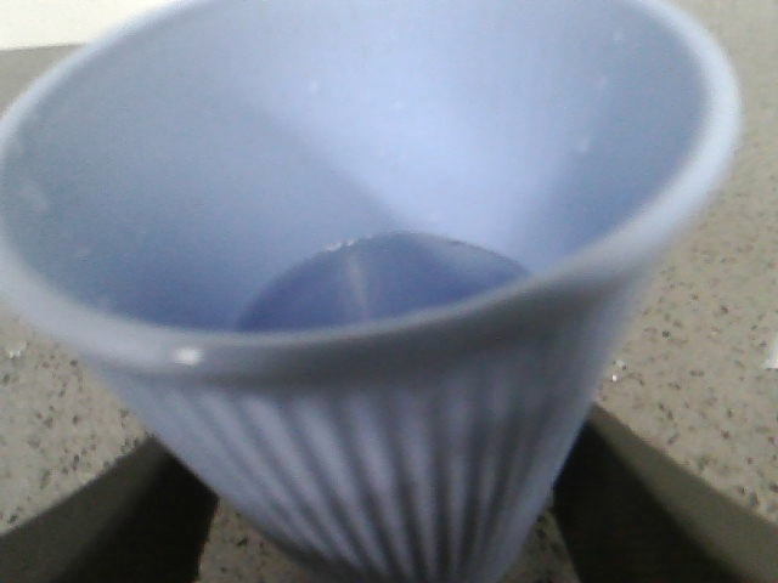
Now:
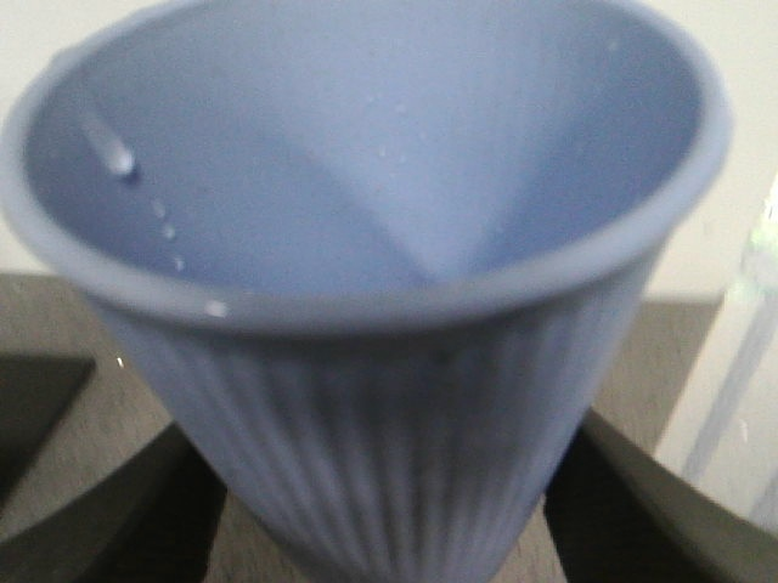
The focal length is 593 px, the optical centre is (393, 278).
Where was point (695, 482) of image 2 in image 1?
out of view
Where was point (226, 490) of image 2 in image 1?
on the gripper
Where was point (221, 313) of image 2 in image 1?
moved
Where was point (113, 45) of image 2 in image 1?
moved
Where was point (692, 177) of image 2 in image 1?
moved
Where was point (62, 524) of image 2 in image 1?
on the gripper
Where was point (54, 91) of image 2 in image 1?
moved
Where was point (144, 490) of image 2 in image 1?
on the gripper
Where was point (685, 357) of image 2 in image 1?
out of view
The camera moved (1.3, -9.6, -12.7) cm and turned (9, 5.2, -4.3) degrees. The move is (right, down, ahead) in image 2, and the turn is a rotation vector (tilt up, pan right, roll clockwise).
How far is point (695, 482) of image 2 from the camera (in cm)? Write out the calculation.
Match in image 1: out of view, so can't triangulate
Depth ≈ 34.3 cm
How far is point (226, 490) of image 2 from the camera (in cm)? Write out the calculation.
Match in image 1: it moves with the camera, so can't triangulate
Depth ≈ 8.1 cm
